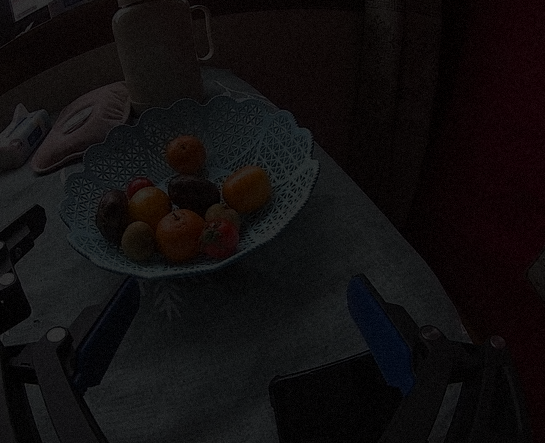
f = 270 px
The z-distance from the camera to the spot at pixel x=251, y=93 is 40 centimeters.
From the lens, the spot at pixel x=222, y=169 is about 27 centimeters away.
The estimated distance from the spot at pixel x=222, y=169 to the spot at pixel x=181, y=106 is 9 centimeters.
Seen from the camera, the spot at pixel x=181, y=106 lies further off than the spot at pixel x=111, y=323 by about 19 centimeters.
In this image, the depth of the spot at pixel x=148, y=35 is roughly 27 centimeters.
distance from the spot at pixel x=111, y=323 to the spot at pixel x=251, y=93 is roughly 40 centimeters
